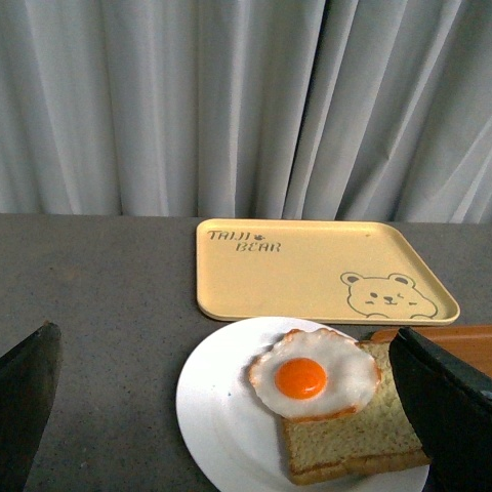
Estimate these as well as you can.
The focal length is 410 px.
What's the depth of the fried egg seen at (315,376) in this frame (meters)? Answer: Roughly 0.338 m.
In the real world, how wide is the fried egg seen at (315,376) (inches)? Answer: It measures about 3.6 in.
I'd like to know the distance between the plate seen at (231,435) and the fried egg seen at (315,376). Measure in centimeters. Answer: Roughly 8.5 cm in a straight line.
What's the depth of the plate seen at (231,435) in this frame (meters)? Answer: 0.339 m.
